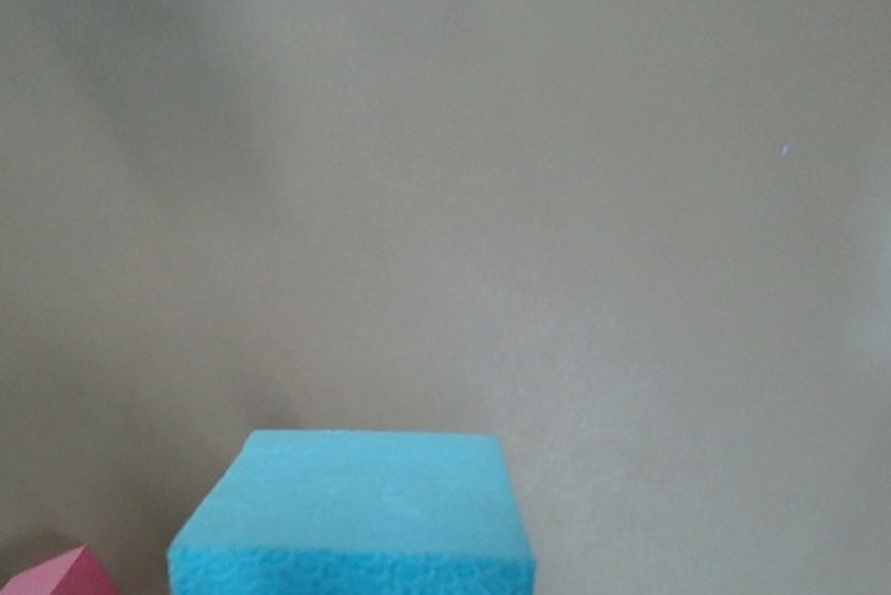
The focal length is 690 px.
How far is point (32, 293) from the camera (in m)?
0.42
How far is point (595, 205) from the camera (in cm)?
43.4
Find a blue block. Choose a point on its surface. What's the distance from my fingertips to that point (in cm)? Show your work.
Where the fingertips would meet: at (368, 594), depth ≈ 16.4 cm
Blue block: at (353, 574), depth ≈ 10.9 cm
Forward = object depth - fingertip depth = 10.9 - 16.4 = -5.5 cm
Right of the fingertips ≈ 0.1 cm
Down from the fingertips ≈ -2.4 cm
Distance = √(forward² + right² + down²) = √((-5.5)² + 0.1² + (-2.4)²) = 6.0 cm
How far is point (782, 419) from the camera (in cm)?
48.2
